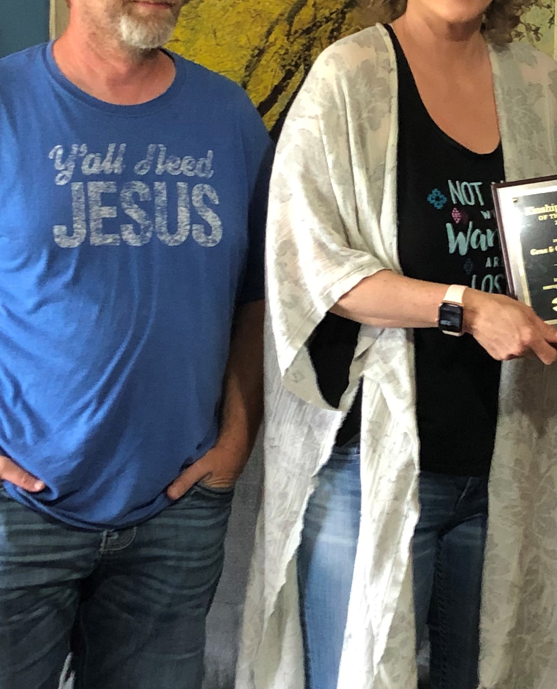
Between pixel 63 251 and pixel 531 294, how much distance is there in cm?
64

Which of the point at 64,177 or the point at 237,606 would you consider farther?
the point at 237,606

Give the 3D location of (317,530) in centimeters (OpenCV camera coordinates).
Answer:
(5, 26, 142)

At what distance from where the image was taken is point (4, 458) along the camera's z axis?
53.1 inches

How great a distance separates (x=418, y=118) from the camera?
4.48 feet

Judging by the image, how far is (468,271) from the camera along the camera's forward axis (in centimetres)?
137

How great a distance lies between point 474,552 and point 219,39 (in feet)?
4.81

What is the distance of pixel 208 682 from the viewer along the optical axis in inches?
73.6

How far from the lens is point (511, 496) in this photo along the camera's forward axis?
142cm

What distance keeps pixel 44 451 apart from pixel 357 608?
48cm

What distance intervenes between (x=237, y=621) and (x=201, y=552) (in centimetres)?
64

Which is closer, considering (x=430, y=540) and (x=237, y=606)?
(x=430, y=540)

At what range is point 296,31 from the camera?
239 centimetres

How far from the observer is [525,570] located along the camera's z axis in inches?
59.2

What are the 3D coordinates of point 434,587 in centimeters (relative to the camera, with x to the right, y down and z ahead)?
(24, 37, 152)

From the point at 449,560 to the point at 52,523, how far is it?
0.58 metres

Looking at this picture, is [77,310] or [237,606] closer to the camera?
[77,310]

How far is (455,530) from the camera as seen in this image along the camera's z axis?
1.48m

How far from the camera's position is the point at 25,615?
138 cm

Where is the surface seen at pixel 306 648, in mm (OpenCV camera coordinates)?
(40, 441, 1465)

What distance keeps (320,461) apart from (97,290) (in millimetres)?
389
